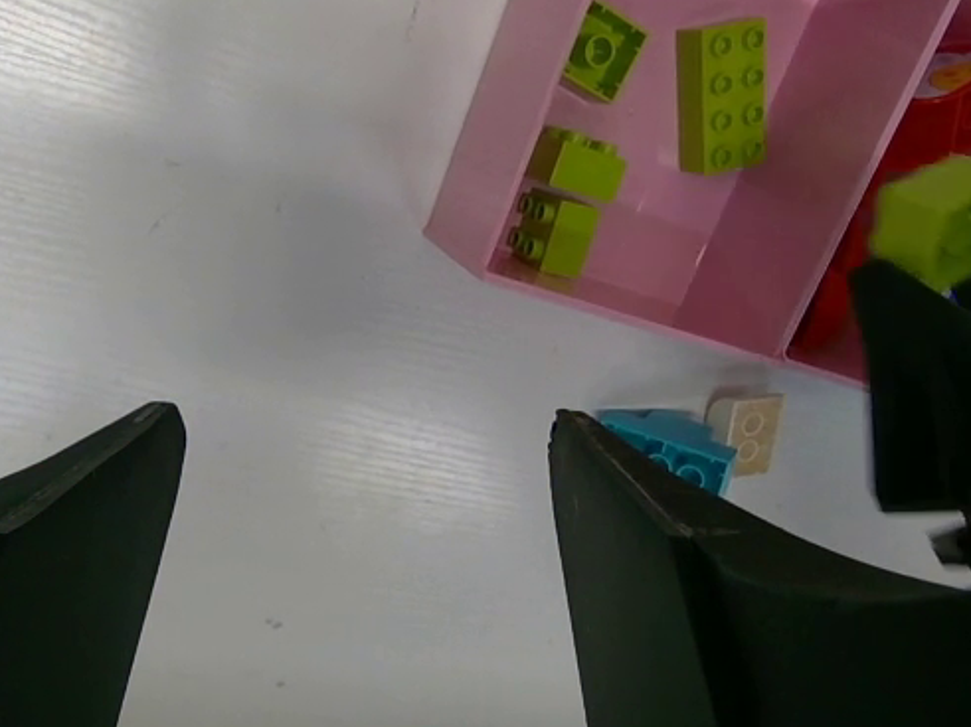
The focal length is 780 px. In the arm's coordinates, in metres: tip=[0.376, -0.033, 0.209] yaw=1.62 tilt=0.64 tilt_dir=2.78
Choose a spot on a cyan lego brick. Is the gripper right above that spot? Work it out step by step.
Cyan lego brick: pixel (679, 443)
Where the gripper would land: (245, 242)
Offset right in the picture ≈ 0.200 m
Offset up in the picture ≈ -0.102 m
Picture right, in the arm's axes = (cos(yaw), sin(yaw)) = (cos(1.62), sin(1.62)) = (-0.049, 0.999)
Picture up, in the arm's axes = (-sin(yaw), cos(yaw)) = (-0.999, -0.049)
Move = offset right * picture right + offset up * picture up = 0.200 * (-0.049, 0.999) + (-0.102) * (-0.999, -0.049) = (0.092, 0.205) m
New position = tip + move = (0.376, -0.033) + (0.092, 0.205) = (0.468, 0.172) m
Distance to move = sqrt(0.092^2 + 0.205^2) = 0.225 m
Lined up (within 0.02 m)? 0.225 >= 0.02, so no
